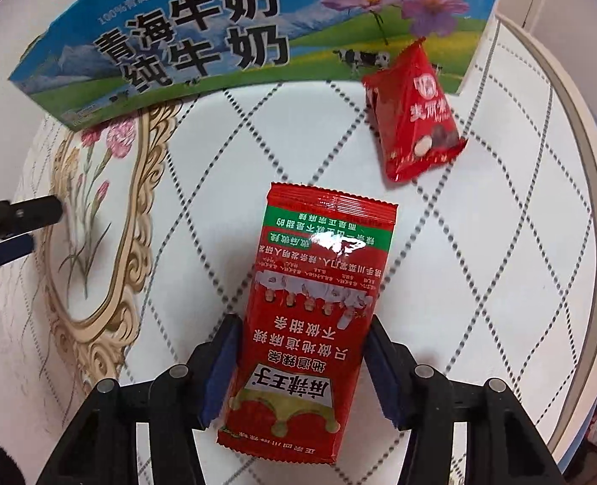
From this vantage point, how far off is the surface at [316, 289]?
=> It's 98 millimetres away.
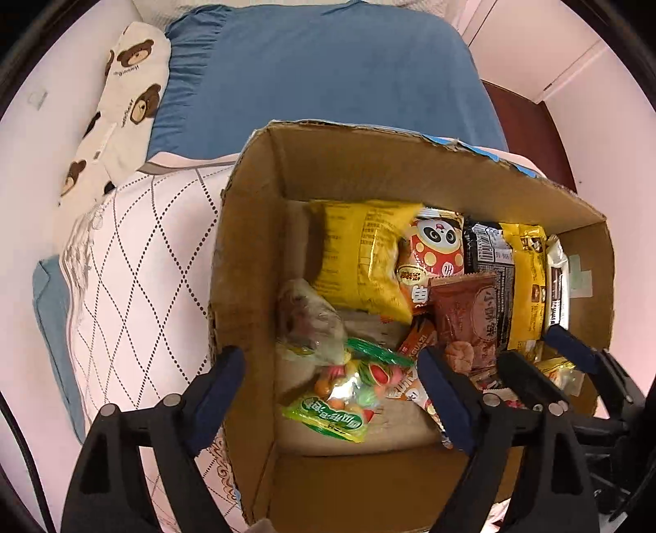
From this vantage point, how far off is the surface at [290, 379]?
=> It's 189 millimetres away.
